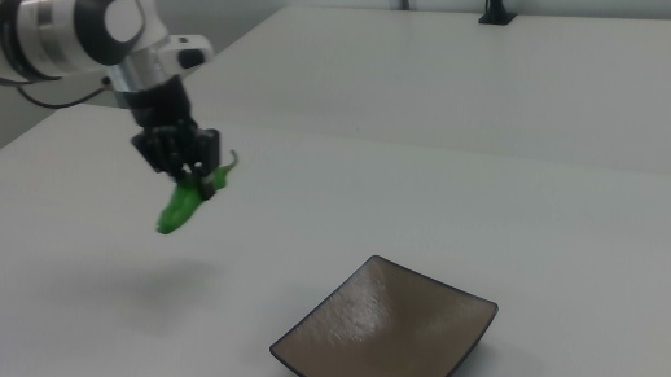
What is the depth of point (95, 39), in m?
0.846
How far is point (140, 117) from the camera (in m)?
0.998
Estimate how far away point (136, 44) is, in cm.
94.3
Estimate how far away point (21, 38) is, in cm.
85.1
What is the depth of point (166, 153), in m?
1.054
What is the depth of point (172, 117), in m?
1.001
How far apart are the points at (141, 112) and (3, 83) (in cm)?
16.0
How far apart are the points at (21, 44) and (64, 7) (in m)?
0.067
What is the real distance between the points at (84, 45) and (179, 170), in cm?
27.7
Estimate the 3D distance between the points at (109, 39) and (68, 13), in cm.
4.8
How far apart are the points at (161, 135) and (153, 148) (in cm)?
4.8
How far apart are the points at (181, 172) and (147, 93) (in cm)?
14.2
